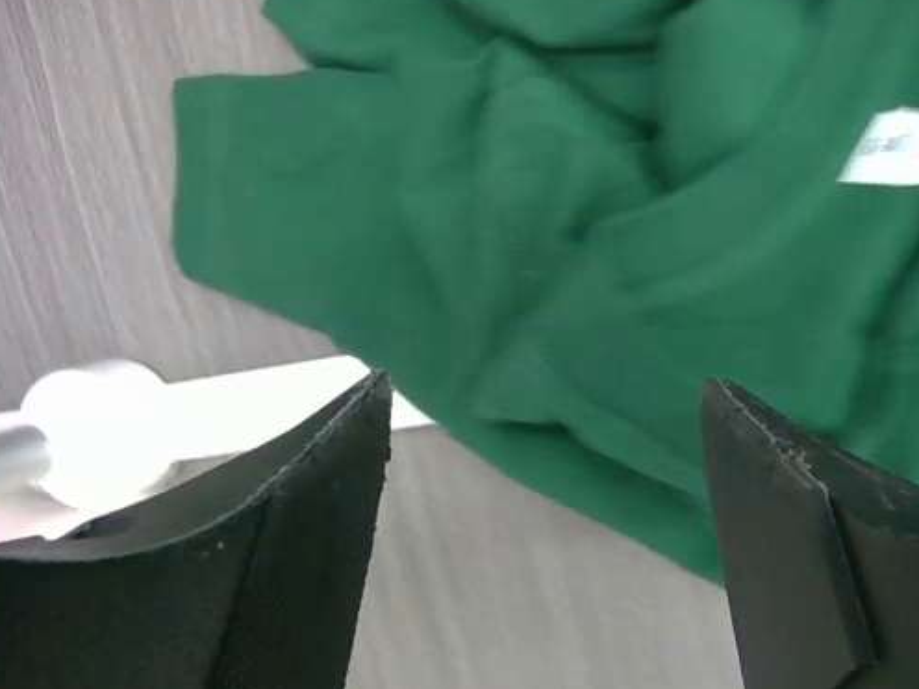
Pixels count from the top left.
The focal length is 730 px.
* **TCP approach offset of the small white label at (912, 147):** 8.6cm
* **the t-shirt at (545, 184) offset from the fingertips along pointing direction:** 8.5cm
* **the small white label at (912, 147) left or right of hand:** right
